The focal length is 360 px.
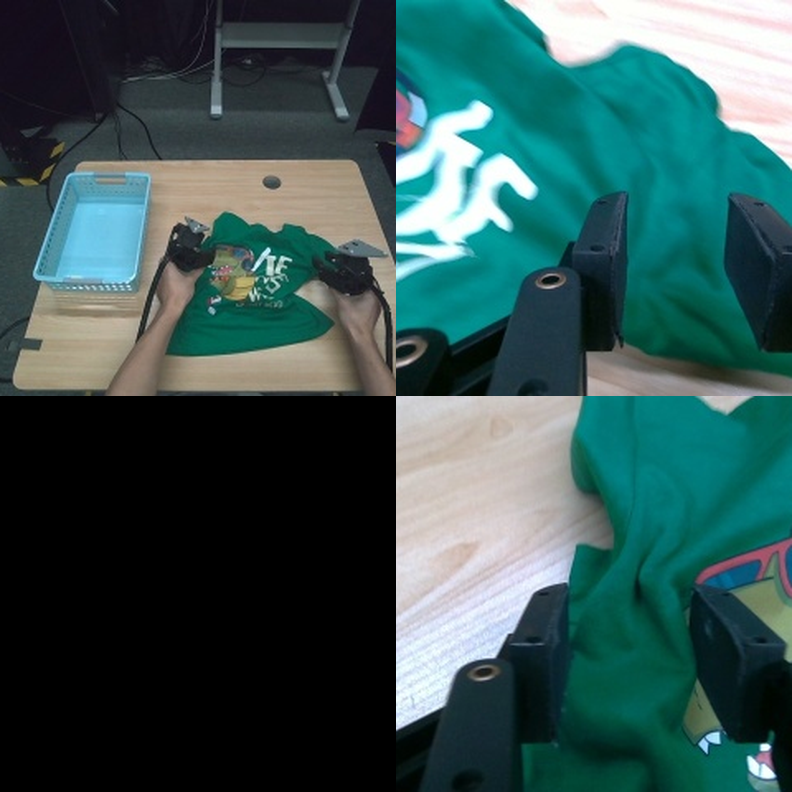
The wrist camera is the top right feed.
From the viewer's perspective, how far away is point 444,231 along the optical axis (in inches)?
6.08

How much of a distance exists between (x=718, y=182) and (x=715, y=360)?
76 mm

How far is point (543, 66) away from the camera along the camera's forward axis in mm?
199

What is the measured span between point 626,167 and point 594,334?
0.10 metres

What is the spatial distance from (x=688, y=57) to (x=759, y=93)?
2.05 inches

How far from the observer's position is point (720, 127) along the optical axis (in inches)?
6.90

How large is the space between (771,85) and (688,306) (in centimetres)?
14.8

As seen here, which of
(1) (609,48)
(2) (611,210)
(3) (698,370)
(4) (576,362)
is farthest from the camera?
(1) (609,48)

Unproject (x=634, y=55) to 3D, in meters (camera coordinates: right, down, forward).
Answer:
(0.025, -0.086, 0.215)

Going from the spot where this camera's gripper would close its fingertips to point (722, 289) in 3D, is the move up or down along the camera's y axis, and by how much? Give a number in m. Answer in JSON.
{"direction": "down", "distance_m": 0.023}

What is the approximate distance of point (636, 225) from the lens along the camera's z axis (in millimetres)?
143

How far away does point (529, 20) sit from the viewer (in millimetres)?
237

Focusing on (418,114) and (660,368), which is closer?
(660,368)

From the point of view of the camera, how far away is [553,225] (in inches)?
5.91

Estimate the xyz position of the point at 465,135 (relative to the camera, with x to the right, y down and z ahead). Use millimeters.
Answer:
(-62, -31, 189)

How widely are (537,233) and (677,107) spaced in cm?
9.7

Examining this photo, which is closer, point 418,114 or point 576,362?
point 576,362

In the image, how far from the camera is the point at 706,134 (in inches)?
6.80

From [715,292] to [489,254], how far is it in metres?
0.09

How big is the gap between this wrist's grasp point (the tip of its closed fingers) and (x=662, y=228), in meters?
0.03

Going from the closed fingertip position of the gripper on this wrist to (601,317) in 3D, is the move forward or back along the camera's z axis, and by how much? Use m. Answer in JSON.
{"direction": "back", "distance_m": 0.034}

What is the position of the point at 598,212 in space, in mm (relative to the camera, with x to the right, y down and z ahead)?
(1, 4, 93)

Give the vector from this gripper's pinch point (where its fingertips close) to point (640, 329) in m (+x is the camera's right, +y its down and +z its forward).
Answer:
(-0.009, 0.036, 0.011)

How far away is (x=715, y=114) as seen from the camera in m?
0.18

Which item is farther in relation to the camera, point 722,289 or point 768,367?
point 722,289

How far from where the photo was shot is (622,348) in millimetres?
123

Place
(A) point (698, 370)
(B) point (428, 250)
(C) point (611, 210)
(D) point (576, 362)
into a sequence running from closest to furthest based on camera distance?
(D) point (576, 362) < (C) point (611, 210) < (A) point (698, 370) < (B) point (428, 250)
